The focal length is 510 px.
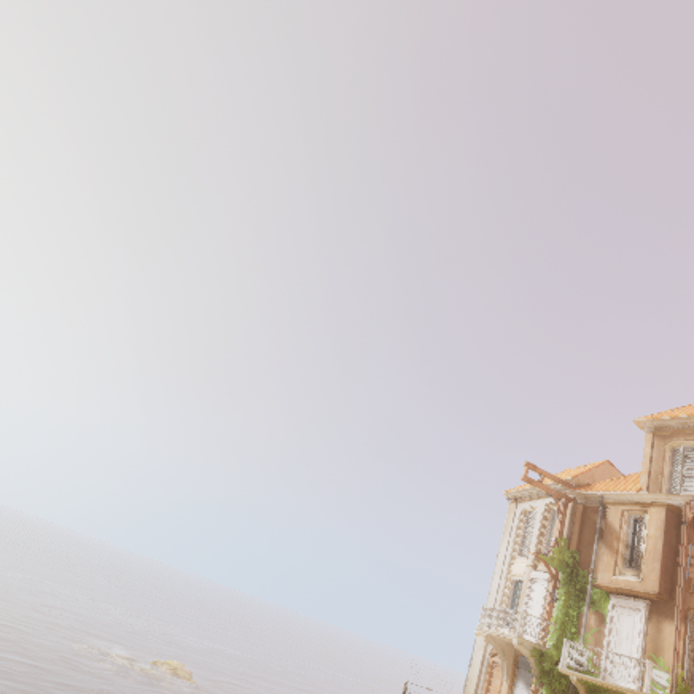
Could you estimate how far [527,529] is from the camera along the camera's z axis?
2746cm

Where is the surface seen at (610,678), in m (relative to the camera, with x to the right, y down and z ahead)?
(10.97, 13.86, 19.06)

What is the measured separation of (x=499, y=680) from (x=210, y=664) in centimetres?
6664

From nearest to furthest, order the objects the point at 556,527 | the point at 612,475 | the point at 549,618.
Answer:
the point at 549,618 → the point at 556,527 → the point at 612,475

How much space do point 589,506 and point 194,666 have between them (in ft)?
221

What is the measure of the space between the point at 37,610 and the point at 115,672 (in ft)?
91.3

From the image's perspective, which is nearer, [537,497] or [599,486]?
[599,486]

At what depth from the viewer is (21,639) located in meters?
51.7

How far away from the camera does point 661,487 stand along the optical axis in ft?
72.6

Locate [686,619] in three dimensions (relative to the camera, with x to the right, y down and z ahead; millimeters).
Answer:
(13659, 11022, 18421)

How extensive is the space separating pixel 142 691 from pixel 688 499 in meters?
51.1

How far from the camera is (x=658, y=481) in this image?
22370mm

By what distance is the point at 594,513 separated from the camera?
24.0m

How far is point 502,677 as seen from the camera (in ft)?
75.5

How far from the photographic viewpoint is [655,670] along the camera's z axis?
56.4 ft

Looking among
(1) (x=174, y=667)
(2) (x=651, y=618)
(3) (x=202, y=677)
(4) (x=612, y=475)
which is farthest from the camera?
(3) (x=202, y=677)

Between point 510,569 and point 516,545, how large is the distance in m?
1.41

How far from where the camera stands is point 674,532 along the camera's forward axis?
20515mm

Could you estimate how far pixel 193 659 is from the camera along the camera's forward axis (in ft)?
242

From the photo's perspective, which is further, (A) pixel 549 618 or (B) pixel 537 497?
(B) pixel 537 497

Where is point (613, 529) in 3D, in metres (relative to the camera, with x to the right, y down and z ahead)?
(12.55, 8.66, 22.21)

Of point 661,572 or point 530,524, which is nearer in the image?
point 661,572

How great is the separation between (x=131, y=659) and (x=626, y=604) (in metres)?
54.2
